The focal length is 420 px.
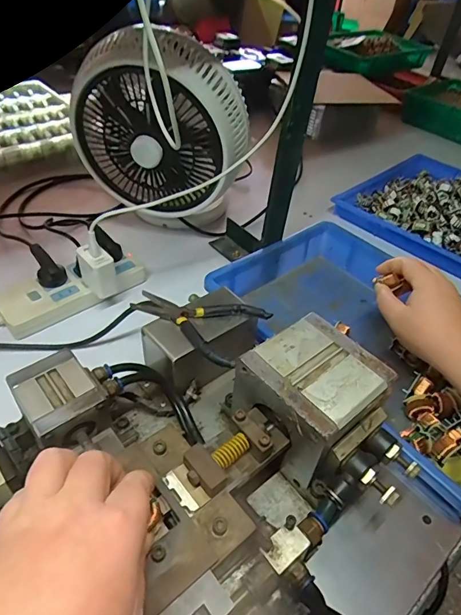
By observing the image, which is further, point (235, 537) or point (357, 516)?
point (357, 516)

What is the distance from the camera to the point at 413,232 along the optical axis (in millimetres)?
684

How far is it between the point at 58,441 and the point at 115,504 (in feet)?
0.356

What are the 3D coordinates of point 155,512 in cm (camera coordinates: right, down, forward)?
(-4.7, 12.9, 26.3)

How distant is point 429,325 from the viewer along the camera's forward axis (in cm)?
39.7

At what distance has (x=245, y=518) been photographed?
28.2 centimetres

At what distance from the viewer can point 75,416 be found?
30.4cm

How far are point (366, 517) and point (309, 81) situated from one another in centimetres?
42.7

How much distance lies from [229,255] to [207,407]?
1.003 ft

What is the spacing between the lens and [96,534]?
18.8 cm

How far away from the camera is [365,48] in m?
1.295

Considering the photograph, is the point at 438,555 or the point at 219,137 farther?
the point at 219,137

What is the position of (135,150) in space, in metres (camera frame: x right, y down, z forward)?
(-0.125, -0.206, 0.552)

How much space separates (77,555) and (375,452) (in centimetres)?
23.7

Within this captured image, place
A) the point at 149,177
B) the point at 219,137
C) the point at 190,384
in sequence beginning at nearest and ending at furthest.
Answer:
the point at 190,384
the point at 219,137
the point at 149,177

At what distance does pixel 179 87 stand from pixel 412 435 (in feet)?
1.527

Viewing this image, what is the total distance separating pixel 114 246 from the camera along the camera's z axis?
0.587 m

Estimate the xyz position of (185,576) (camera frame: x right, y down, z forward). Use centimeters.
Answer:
(-2.7, 16.1, 25.2)

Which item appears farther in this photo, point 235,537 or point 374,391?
point 374,391

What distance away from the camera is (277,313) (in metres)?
0.570

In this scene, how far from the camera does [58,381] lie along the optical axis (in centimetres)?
32.5

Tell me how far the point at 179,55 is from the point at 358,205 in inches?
16.09

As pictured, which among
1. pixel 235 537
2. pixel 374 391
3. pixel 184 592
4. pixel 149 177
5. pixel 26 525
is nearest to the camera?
pixel 26 525
